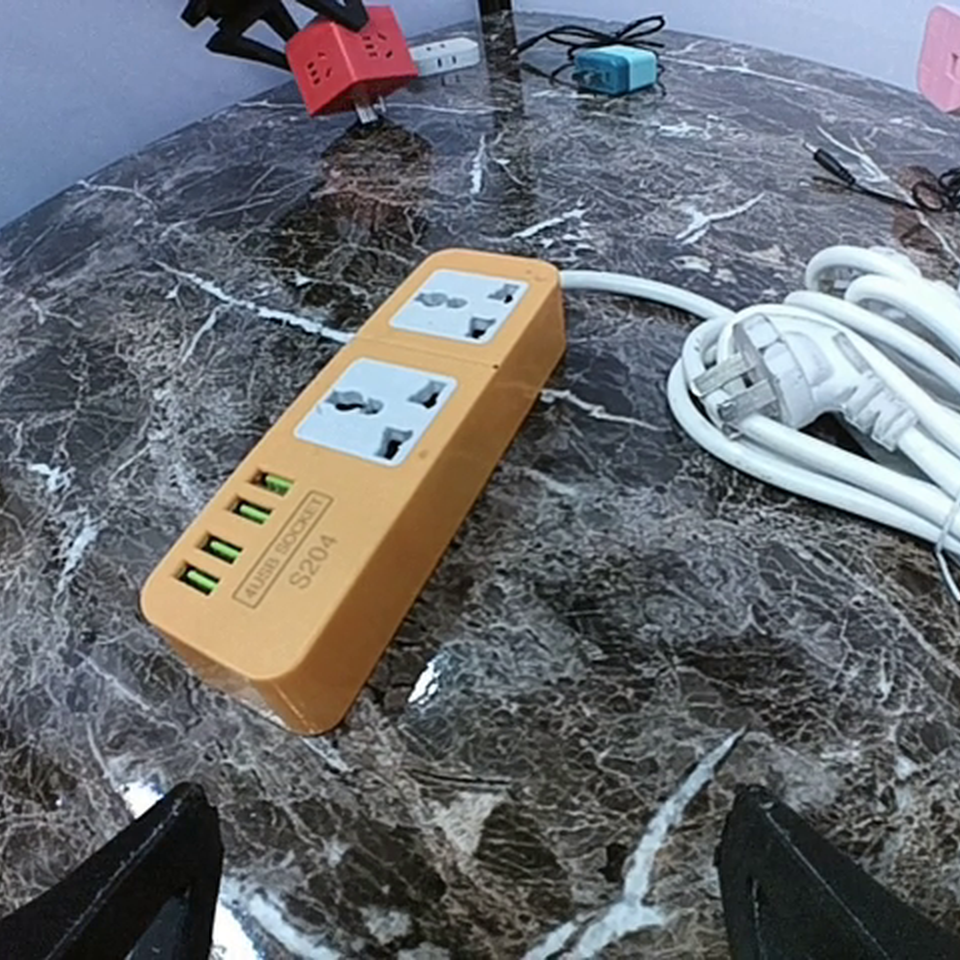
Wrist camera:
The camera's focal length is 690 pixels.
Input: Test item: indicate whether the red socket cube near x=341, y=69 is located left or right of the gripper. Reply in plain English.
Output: Left.
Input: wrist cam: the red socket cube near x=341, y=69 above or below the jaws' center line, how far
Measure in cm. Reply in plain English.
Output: Shift 16.1 centimetres up to line up.
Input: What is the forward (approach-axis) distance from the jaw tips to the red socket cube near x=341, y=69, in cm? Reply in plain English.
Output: About 38.4 centimetres along the axis.
